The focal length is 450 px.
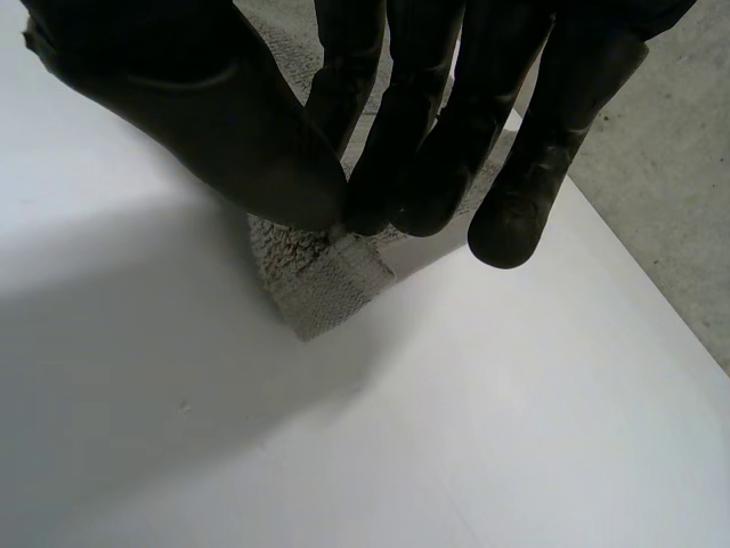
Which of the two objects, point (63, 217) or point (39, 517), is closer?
point (39, 517)

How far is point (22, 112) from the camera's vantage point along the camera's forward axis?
0.139 meters

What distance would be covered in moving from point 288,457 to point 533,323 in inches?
7.96

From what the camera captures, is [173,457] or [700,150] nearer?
[173,457]

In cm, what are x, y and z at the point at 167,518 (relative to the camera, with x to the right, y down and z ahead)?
(-4.6, 5.8, 10.5)

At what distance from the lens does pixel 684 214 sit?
0.546 meters

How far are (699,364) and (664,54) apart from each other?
0.360 metres

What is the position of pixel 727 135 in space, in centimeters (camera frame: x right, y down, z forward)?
(41.6, -15.3, 50.6)

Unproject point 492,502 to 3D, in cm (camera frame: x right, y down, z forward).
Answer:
(5.2, 9.2, 17.7)

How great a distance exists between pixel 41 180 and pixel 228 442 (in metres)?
0.094

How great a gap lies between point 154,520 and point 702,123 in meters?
0.648

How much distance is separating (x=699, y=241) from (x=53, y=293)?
2.150ft

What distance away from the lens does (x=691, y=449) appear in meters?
0.341

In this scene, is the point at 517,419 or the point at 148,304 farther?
the point at 517,419

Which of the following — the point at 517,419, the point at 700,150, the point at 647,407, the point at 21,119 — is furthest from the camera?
the point at 700,150

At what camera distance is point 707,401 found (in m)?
0.436

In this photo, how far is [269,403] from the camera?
13.8 cm

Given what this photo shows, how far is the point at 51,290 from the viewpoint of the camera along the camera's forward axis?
116 millimetres

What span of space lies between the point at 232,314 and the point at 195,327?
0.54 inches

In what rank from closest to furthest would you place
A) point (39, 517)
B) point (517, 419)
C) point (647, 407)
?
point (39, 517) → point (517, 419) → point (647, 407)

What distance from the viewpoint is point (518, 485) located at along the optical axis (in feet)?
0.630

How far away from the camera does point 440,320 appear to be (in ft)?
0.732

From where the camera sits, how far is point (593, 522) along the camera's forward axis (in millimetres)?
212
